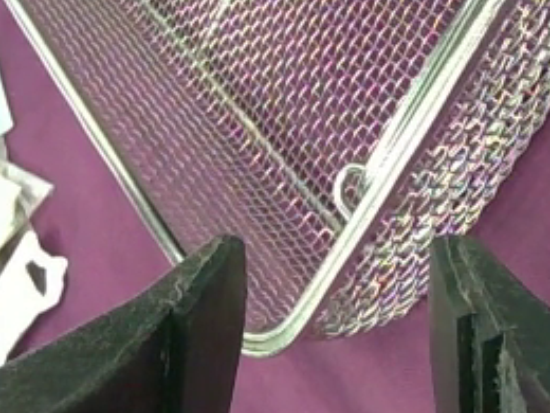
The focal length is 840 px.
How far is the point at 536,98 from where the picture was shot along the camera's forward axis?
237 mm

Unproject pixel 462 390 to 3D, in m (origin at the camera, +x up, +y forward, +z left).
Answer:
(-0.024, 0.109, -0.025)

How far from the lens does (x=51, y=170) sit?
48.9 cm

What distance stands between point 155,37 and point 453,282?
324 mm

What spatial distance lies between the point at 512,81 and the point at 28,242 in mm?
334

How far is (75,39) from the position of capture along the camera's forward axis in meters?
0.383

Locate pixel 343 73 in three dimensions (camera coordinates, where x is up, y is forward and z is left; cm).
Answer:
(5.2, 32.1, -2.7)

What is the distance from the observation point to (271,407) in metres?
0.344

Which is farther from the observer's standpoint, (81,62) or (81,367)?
(81,62)

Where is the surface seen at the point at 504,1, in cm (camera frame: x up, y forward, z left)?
(4.9, 19.2, -5.5)

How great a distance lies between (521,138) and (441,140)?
4.3 centimetres

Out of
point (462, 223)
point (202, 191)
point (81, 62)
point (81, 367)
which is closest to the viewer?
point (81, 367)

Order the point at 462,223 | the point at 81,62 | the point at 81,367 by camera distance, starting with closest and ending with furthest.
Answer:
the point at 81,367
the point at 462,223
the point at 81,62

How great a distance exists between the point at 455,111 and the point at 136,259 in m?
0.241

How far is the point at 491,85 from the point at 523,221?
0.062 metres

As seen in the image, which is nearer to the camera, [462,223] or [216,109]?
[462,223]

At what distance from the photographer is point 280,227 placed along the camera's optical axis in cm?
33.0

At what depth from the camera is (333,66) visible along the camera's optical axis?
0.328m

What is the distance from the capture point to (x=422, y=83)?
21.1 cm

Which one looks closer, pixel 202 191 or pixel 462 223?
pixel 462 223

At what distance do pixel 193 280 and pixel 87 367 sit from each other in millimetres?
32

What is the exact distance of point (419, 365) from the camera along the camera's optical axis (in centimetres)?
28.4

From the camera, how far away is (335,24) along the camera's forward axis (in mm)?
328
